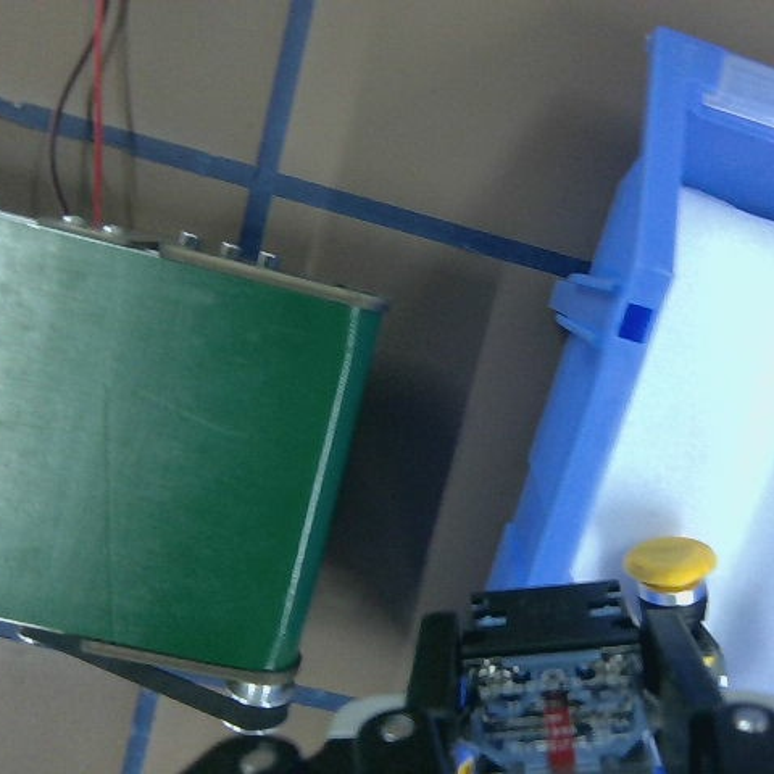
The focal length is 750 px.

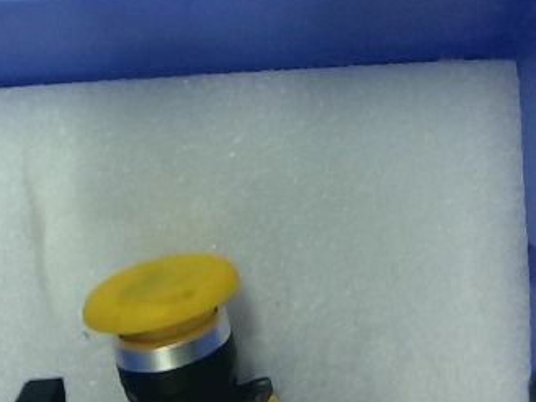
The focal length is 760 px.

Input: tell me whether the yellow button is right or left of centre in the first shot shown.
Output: Right
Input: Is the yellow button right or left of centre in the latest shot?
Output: Left
